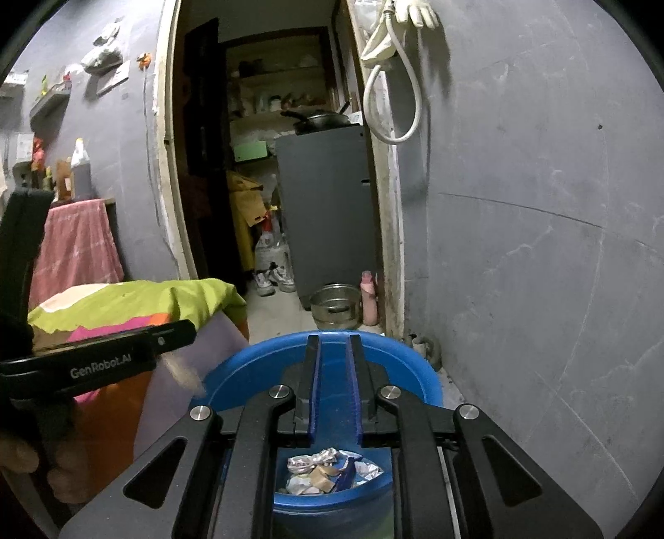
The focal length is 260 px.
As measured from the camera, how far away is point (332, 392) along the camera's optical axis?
0.374 m

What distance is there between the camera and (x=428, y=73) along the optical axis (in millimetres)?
507

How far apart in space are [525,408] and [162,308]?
2.155ft

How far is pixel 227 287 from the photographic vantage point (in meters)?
0.344

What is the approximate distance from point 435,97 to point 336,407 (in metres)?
0.771

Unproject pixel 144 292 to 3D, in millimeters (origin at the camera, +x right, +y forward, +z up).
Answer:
(-284, 315, -24)

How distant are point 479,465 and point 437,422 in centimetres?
2.4

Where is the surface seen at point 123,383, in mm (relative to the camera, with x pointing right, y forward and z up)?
(-166, 141, -87)

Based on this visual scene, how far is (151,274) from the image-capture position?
736mm

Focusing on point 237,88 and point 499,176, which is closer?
point 499,176

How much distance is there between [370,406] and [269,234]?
164.0 centimetres

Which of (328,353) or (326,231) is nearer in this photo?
(328,353)

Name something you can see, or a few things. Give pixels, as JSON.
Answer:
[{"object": "blurred tan scrap", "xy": [182, 370]}]

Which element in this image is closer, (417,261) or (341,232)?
(417,261)

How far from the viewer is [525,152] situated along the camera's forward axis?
30.7cm

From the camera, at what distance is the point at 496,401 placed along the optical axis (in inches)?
18.54

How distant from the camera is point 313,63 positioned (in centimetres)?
152.2

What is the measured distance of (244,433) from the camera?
0.057m
